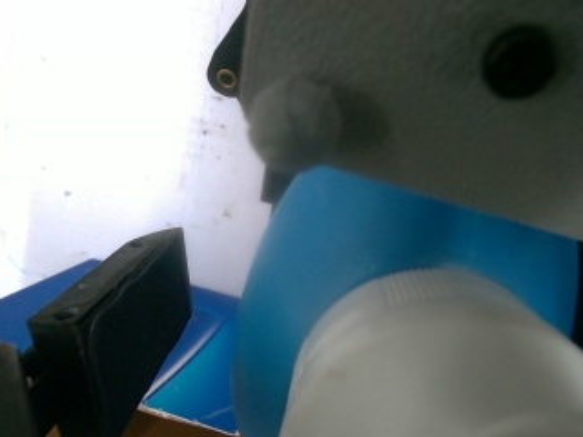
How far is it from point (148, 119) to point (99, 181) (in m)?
0.078

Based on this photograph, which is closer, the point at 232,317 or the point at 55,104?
the point at 232,317

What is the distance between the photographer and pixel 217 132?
35.9cm

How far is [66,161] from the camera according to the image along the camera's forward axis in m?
0.388

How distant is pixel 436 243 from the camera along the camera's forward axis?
0.079m

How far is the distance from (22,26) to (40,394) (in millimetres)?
396

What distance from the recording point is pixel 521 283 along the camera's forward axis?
0.247 ft

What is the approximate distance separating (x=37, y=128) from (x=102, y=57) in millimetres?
94

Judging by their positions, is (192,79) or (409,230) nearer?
(409,230)

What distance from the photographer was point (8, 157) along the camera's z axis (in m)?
0.397

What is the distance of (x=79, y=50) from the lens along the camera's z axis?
0.362 metres

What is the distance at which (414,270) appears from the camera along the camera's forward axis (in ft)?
0.260

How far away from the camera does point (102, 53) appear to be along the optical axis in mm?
359

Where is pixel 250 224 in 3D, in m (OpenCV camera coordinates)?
(-0.037, 0.006, 0.374)

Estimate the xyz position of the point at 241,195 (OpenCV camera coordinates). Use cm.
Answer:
(-4.5, -2.1, 36.9)

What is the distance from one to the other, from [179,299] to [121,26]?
32.0 centimetres

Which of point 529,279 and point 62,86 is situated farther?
point 62,86

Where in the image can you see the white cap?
[449,365]
